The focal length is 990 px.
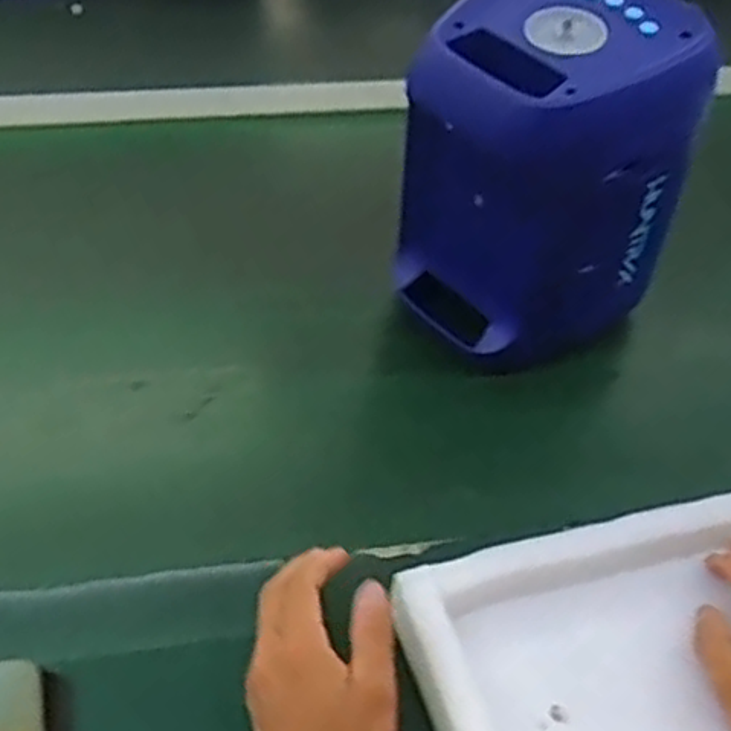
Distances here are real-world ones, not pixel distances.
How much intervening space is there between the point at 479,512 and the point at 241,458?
0.189 meters

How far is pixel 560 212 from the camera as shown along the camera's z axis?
2.256 ft

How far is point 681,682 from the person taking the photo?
57.2 centimetres

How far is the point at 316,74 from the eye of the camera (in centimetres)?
137.5

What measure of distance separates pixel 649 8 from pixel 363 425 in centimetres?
36.5

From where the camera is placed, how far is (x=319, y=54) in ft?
4.485

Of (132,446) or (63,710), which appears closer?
(63,710)

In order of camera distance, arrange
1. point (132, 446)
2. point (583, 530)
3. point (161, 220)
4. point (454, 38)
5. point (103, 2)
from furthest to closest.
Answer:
point (103, 2), point (161, 220), point (132, 446), point (454, 38), point (583, 530)

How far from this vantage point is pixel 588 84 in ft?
2.073

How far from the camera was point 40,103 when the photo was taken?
101.9 cm

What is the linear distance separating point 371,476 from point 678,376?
0.578 m

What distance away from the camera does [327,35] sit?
1357mm

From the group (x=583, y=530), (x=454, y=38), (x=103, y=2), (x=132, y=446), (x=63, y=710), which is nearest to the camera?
(x=63, y=710)

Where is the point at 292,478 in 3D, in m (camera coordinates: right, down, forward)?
(-0.055, 0.084, 0.735)

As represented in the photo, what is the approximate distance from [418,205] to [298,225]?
0.186 metres

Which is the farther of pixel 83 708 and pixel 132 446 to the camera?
pixel 132 446

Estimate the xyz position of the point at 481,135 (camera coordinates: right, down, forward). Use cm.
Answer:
(7.8, -15.5, 67.3)

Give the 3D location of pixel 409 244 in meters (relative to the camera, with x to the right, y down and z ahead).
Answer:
(0.036, -0.097, 0.802)

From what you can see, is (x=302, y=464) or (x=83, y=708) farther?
(x=302, y=464)

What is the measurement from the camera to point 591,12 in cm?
69.4

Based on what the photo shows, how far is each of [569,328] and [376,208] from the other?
0.715 ft

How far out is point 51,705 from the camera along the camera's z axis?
0.532 meters

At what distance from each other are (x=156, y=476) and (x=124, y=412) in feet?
0.176
